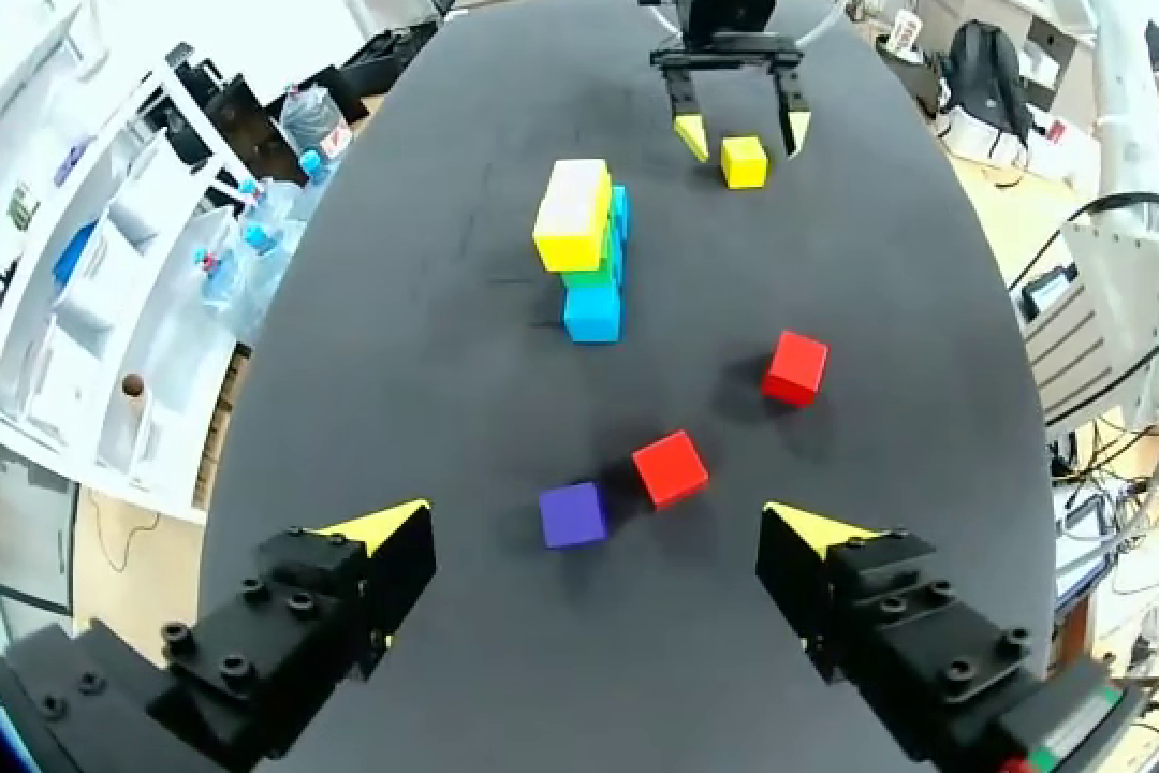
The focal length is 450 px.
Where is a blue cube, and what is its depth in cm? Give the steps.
Pixel: (589, 303)
Endpoints: (593, 286), (593, 342)
Size in the image = 342 - 286 = 56 px
Physical size ≈ 3.6 cm
Distance = focal length · physical size / size in the image = 450 · 3.6 / 56 = 28.9 cm
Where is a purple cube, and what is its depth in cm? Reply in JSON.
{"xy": [569, 512], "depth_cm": 22.0}
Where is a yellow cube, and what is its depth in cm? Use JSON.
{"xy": [576, 207], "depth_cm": 23.4}
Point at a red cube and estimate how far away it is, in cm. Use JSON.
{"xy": [795, 376], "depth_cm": 23.5}
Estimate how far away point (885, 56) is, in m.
1.28
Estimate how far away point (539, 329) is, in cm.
30.9
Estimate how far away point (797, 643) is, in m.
0.19
